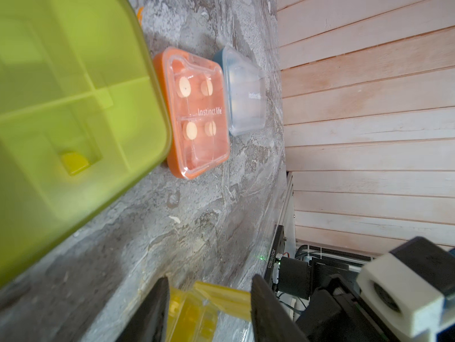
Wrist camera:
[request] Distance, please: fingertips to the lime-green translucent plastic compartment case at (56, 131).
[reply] My estimate: 86 mm.
